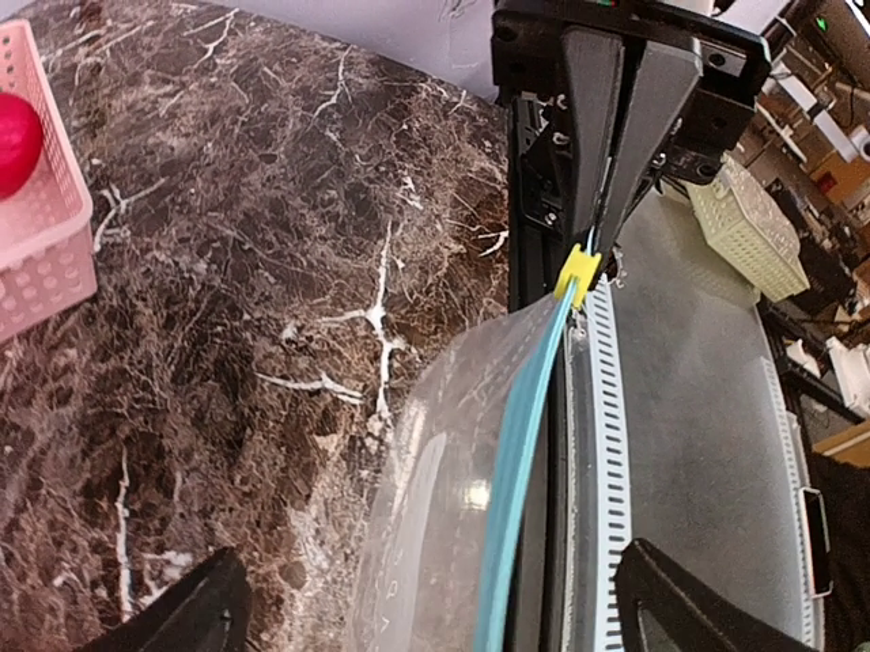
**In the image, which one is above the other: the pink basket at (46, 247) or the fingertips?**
The pink basket at (46, 247) appears above the fingertips in the image.

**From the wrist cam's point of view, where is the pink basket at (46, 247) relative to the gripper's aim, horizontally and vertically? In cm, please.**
Before approaching the pink basket, the arm must first move 20.5 centimeters left and 4.9 centimeters up.

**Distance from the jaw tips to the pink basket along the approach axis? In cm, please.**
To be level with the pink basket, the gripper must still advance 12.8 centimeters.

